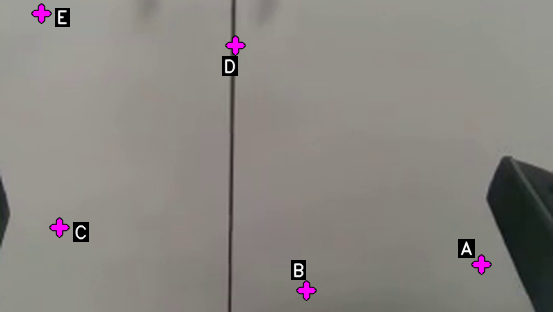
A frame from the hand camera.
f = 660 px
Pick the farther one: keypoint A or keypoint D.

Keypoint A.

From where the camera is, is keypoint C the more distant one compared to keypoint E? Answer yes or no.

Yes.

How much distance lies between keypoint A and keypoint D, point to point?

312 mm.

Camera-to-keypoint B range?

623 mm.

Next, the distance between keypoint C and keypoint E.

200 mm.

